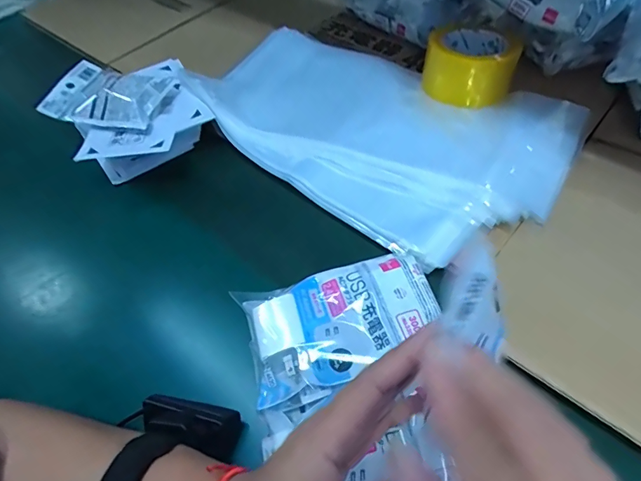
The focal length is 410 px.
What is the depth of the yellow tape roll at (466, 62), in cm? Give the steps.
Edges: (423, 65), (516, 65)
Real size ≈ 11.6 cm
Apparent size = 516 - 423 = 93 px
Distance from the camera = focal length × real size / apparent size = 410 × 11.6 / 93 = 51.1 cm
